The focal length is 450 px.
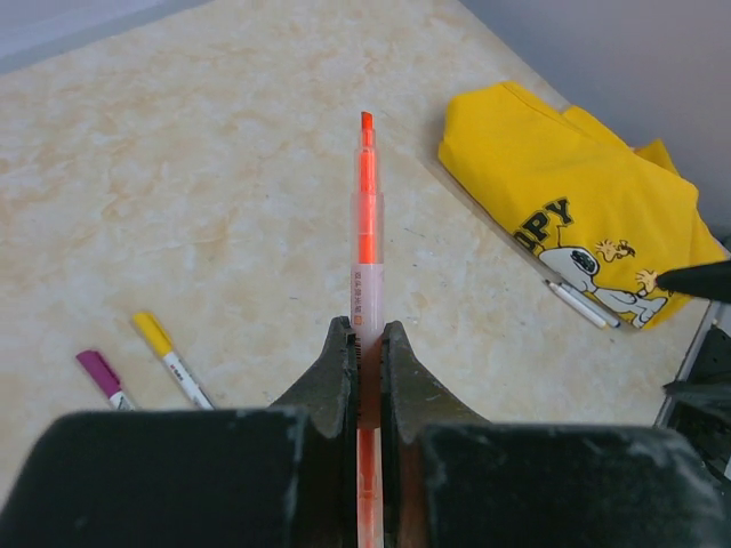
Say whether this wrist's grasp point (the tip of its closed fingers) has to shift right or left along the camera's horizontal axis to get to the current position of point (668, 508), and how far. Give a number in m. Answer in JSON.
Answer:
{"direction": "right", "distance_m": 0.019}

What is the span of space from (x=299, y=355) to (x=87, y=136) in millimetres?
288

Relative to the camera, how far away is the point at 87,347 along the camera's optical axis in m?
0.348

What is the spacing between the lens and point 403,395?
8.6cm

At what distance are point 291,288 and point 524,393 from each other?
25.4 cm

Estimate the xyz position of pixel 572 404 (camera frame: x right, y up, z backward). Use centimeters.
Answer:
(20.9, -13.5, -45.9)

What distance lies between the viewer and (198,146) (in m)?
0.447

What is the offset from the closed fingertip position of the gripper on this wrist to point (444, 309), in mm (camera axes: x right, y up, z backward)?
(74, -17, -309)

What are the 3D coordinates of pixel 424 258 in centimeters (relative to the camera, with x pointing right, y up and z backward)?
(5.6, 1.7, -47.6)

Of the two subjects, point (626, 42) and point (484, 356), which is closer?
point (484, 356)

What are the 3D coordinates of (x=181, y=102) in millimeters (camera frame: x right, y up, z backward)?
(-198, 180, -461)

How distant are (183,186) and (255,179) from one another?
0.069m

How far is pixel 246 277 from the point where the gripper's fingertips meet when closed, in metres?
0.285

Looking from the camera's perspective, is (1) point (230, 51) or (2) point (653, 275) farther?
(1) point (230, 51)

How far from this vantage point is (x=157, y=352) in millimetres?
361

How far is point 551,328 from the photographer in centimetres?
48.8

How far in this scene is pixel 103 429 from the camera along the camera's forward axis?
3.4 centimetres

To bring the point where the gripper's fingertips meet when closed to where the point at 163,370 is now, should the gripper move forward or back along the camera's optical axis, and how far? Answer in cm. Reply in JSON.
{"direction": "forward", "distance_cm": 20.9}

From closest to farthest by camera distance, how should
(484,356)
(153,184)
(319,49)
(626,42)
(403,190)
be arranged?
(153,184), (484,356), (403,190), (319,49), (626,42)

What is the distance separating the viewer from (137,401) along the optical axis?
34.4 cm

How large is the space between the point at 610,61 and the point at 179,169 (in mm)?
600

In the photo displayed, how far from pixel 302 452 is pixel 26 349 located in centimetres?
39.6

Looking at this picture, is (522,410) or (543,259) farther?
(543,259)

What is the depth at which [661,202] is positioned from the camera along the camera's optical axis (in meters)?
0.529

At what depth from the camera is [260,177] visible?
454mm

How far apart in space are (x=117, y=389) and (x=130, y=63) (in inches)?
13.32

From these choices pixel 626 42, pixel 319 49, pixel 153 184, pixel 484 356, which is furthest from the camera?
pixel 626 42
